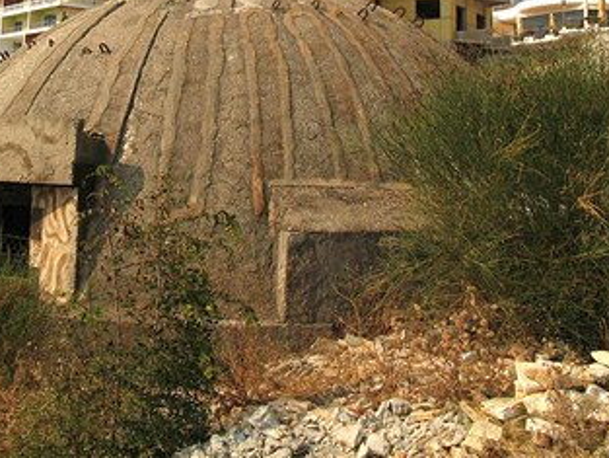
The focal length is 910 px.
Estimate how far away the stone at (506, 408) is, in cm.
635.0
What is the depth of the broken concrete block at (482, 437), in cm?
608.8
